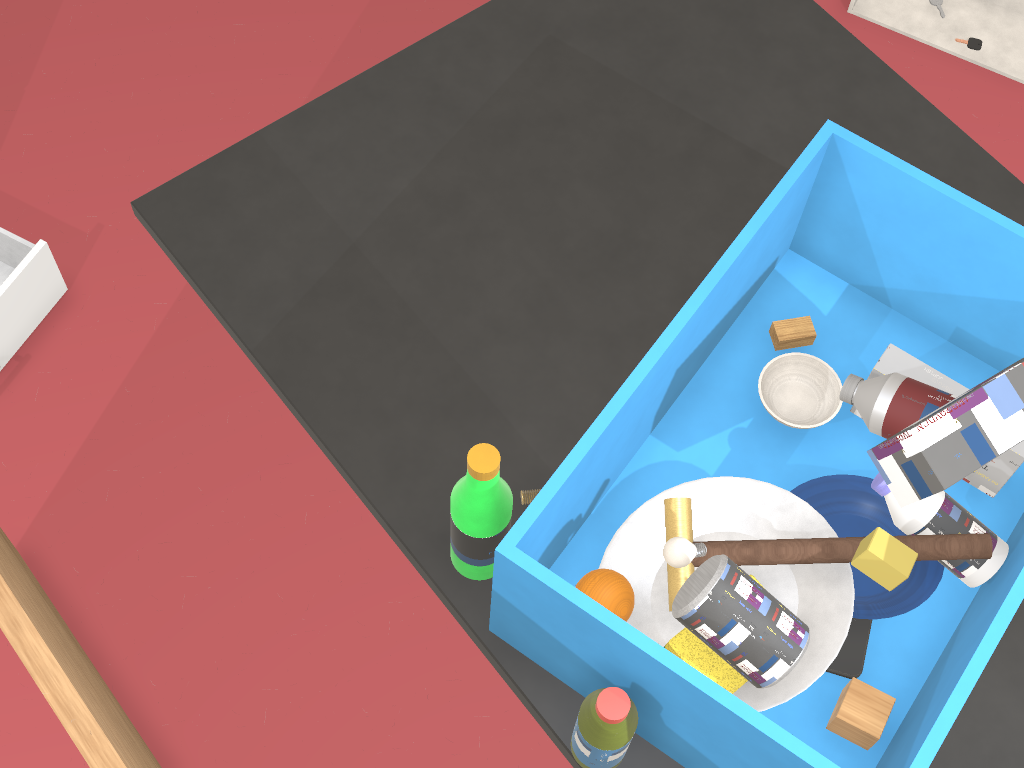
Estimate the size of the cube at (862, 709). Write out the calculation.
Actual size ≈ 5.6 cm
Edges: (848, 739), (874, 688)
Size in pixels = sqrt((874 - 848)^2 + (739 - 688)^2) = 57 px
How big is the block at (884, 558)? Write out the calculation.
Actual size ≈ 5.3 cm
Edges: (860, 542), (908, 575)
Size in pixels = sqrt((908 - 860)^2 + (575 - 542)^2) = 58 px
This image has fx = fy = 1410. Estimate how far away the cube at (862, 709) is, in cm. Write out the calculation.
Depth = focal length * actual size / size in pixels = 1410 * 5.6 / 57 = 138.5 cm
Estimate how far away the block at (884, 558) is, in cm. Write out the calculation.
Depth = focal length * actual size / size in pixels = 1410 * 5.3 / 58 = 128.8 cm
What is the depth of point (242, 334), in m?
1.58
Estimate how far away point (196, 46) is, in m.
2.60
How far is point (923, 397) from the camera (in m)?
1.41
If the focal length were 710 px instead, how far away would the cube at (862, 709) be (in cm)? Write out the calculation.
Depth = focal length * actual size / size in pixels = 710 * 5.6 / 57 = 69.8 cm
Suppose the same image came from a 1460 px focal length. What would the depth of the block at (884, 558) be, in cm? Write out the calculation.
Depth = focal length * actual size / size in pixels = 1460 * 5.3 / 58 = 133.4 cm
